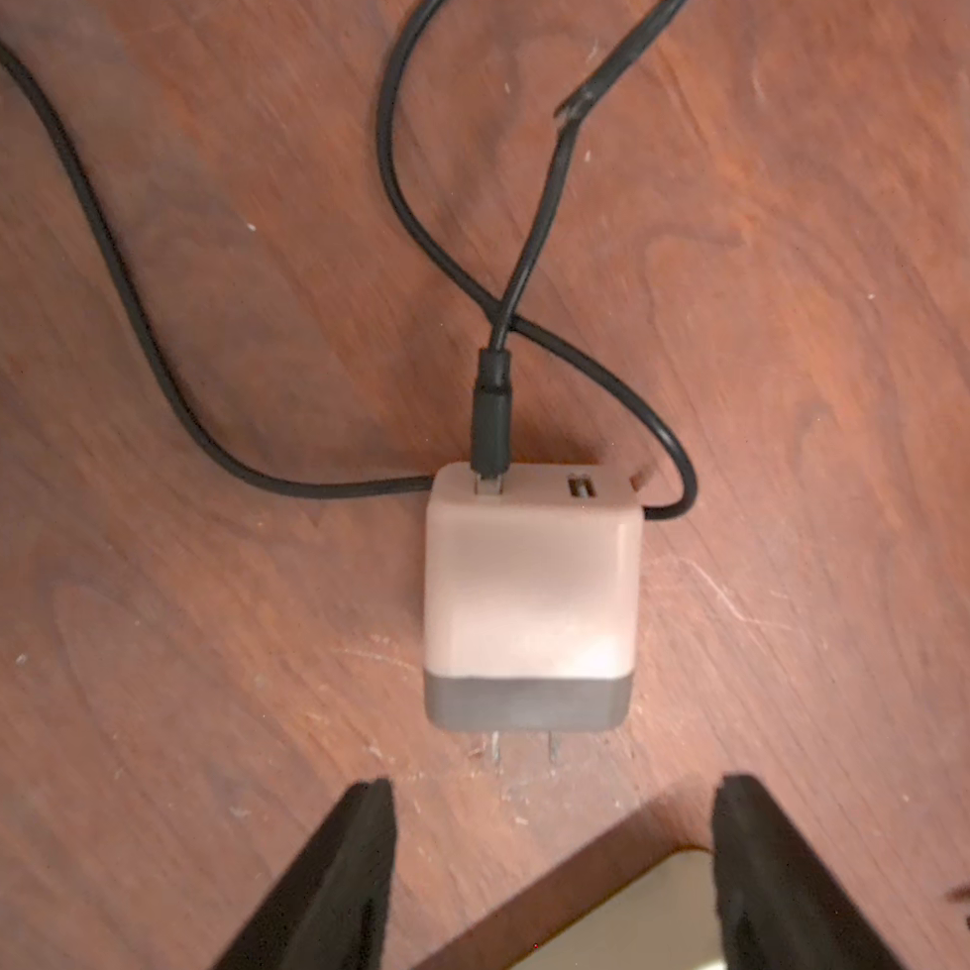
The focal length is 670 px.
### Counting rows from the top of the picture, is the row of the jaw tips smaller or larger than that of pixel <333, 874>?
smaller

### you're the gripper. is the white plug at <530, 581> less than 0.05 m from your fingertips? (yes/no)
yes

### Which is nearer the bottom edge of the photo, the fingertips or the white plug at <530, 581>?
the fingertips

